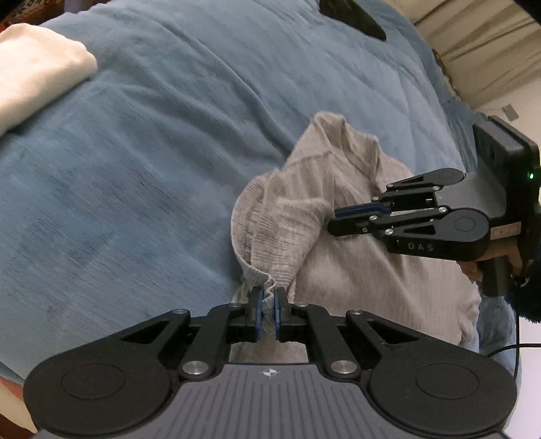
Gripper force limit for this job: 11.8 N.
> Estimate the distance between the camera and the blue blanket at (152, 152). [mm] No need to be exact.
170mm.
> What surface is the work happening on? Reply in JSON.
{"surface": "bed-like surface covered with blue fabric"}
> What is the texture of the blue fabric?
The blue fabric looks soft and wrinkled, with creases across it.
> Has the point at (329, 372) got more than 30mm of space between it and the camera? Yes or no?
Yes.
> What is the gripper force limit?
The gripper force limit is 11.8 N.
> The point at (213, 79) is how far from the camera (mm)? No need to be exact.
229mm.
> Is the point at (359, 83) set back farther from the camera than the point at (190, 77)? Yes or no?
Yes.
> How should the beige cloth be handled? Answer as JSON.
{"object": "beige cloth", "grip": "pinch a fold gently", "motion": "lift slowly", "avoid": "yanking or snagging the fabric"}
